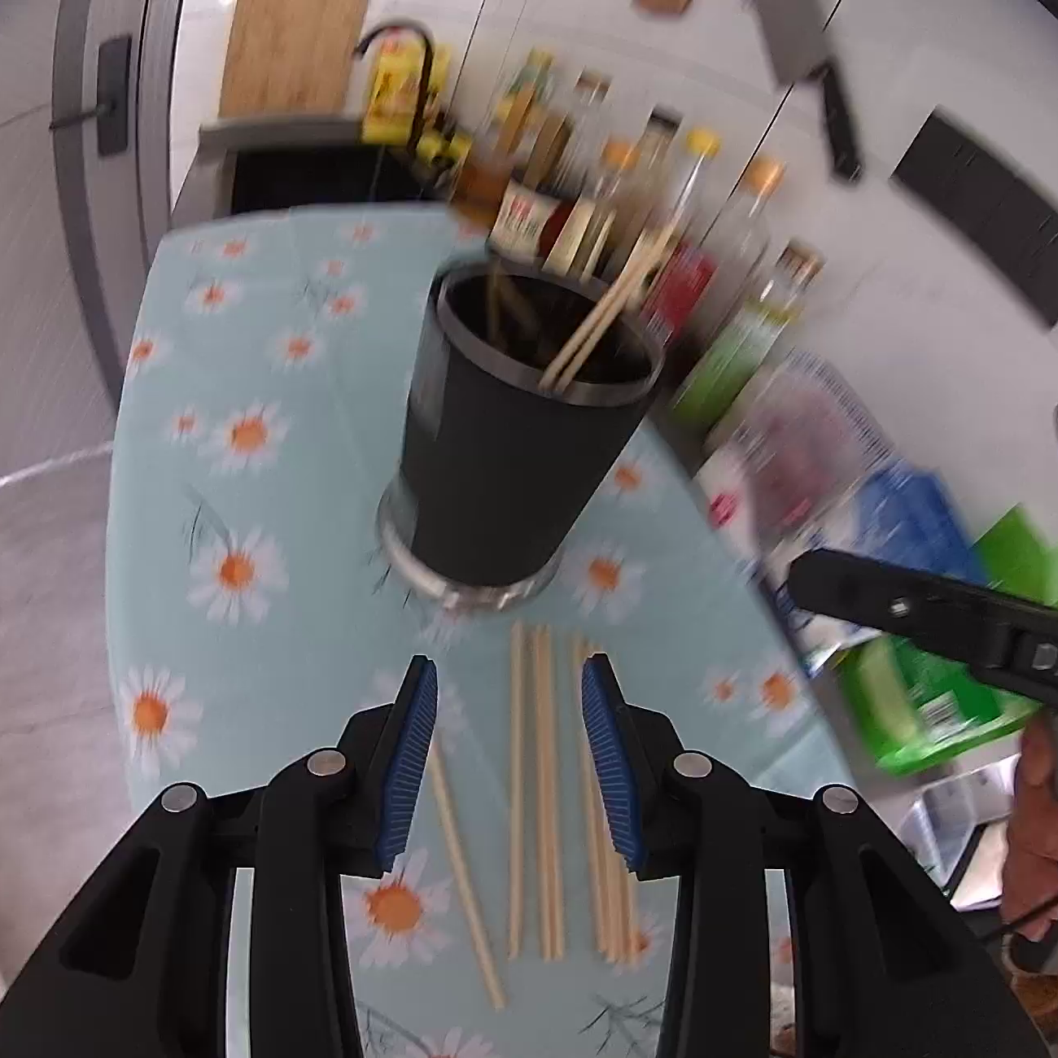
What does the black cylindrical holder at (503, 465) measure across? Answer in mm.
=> 94 mm
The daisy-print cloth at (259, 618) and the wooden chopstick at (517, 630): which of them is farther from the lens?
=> the wooden chopstick
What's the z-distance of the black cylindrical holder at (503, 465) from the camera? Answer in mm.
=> 201 mm
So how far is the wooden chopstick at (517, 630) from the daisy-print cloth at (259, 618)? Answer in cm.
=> 15.0 cm
